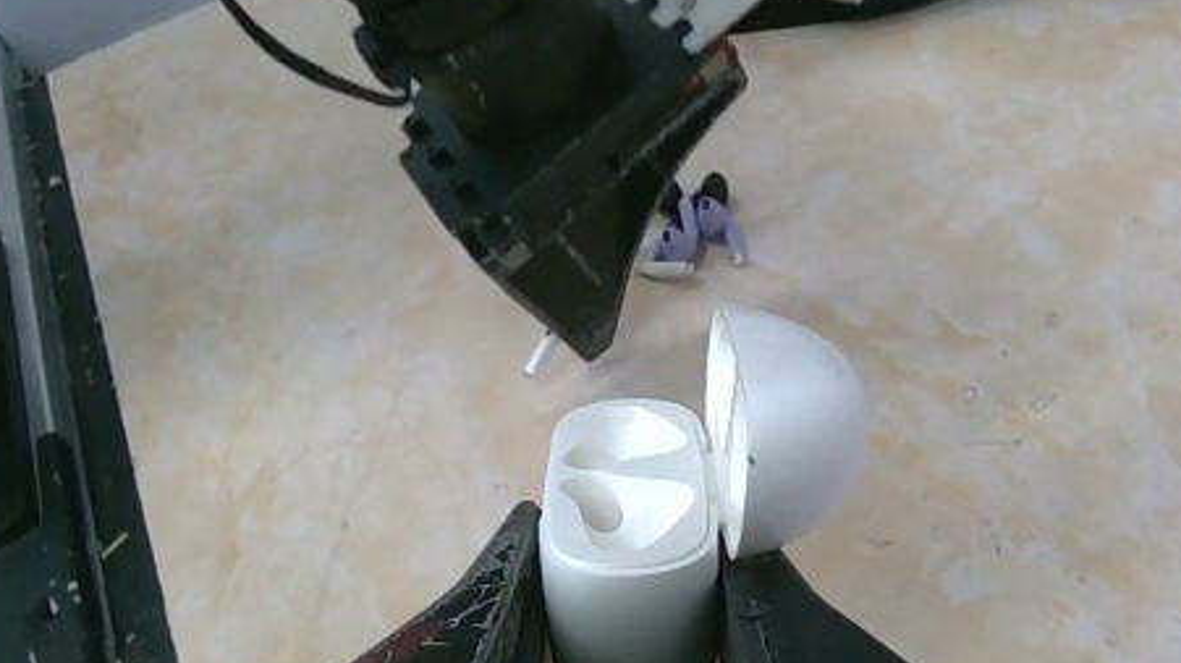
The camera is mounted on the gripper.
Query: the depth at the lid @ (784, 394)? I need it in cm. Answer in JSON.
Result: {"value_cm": 11.4}
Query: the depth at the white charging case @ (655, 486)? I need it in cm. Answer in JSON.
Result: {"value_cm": 12.4}
